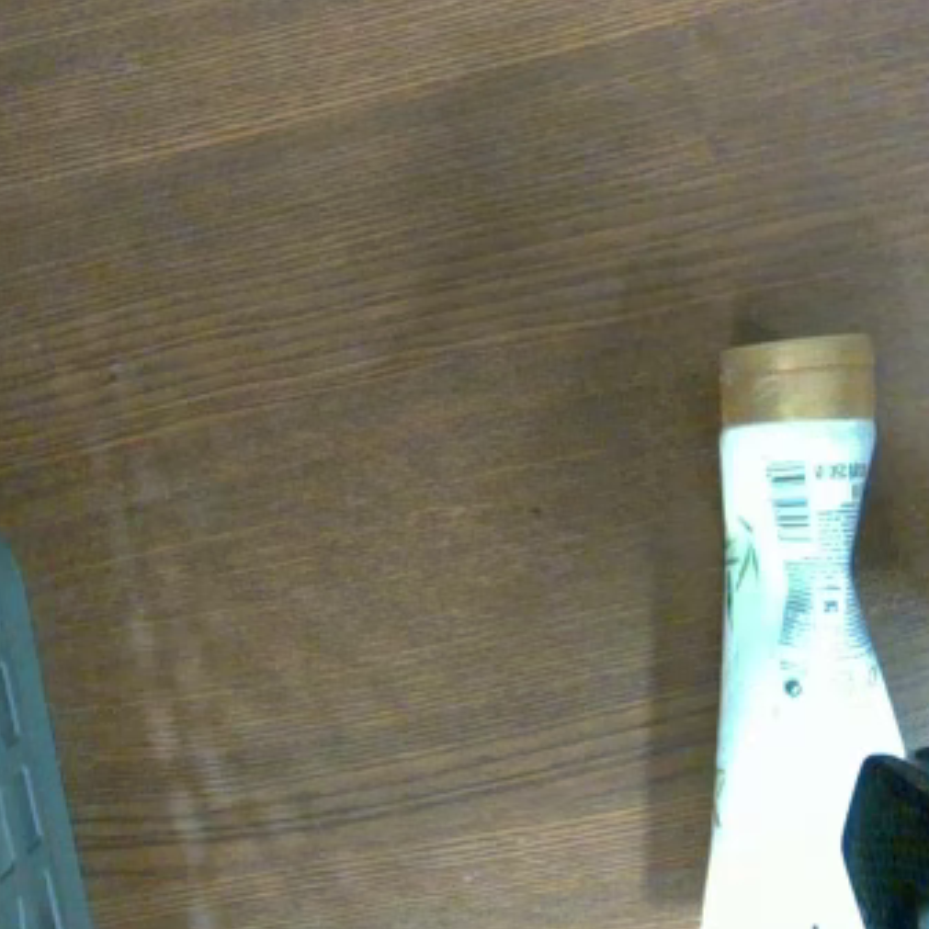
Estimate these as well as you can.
Input: How long is the gold cap? A rough figure will do.
Output: 0.05 metres.
Input: Before the grasp: does the gold cap fit within a 0.01 metres grip aperture?
Options: No | Yes
Output: No
Input: depth from camera for the white tube
Options: 0.30 metres | 0.59 metres
Output: 0.30 metres
